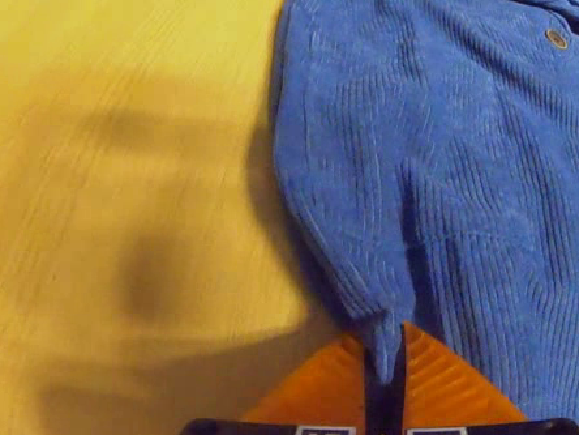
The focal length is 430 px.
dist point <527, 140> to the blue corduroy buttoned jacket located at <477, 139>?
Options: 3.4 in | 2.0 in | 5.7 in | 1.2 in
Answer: 1.2 in
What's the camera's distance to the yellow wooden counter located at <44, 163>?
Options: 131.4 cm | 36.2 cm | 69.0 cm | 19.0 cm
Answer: 19.0 cm
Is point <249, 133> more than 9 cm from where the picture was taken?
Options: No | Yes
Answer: Yes
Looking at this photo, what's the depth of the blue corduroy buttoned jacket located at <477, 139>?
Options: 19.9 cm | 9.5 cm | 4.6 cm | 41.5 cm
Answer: 19.9 cm
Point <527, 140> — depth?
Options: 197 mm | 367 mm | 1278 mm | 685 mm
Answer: 197 mm
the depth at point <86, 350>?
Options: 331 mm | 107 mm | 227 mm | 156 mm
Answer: 156 mm
